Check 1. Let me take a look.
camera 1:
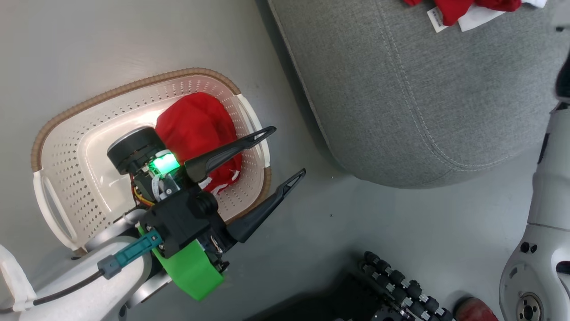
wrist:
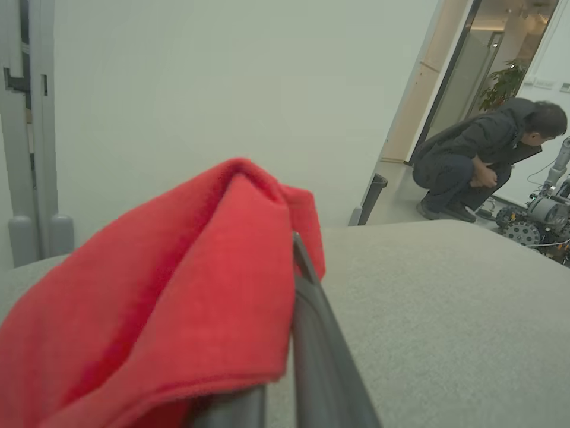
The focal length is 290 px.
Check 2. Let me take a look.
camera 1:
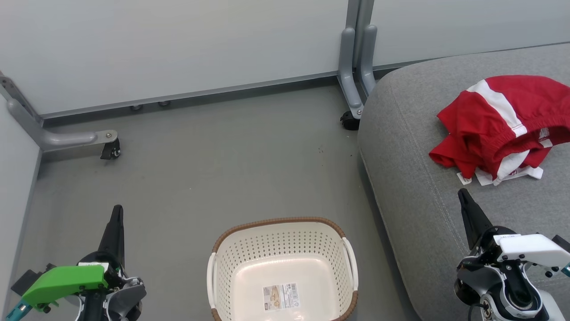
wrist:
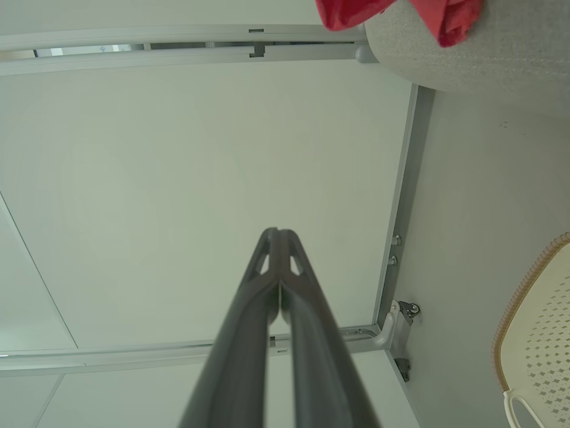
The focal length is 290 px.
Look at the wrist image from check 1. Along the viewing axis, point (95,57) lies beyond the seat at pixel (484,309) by 9.1 centimetres.
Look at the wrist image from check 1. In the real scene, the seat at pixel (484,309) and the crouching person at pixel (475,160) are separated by 173.2 centimetres, point to point.
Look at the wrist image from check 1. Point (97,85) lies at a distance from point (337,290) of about 54.0 centimetres.
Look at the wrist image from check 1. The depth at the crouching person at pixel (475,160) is 181.0 centimetres.
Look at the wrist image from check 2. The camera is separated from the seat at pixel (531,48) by 17.9 centimetres.
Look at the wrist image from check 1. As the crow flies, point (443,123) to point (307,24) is 392.3 centimetres.
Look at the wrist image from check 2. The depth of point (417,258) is 95.0 centimetres.
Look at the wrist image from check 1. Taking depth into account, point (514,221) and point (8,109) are 242.4 centimetres apart.
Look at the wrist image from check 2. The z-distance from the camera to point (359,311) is 112.6 centimetres.
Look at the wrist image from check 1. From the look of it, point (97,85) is 50.5 centimetres from the camera.
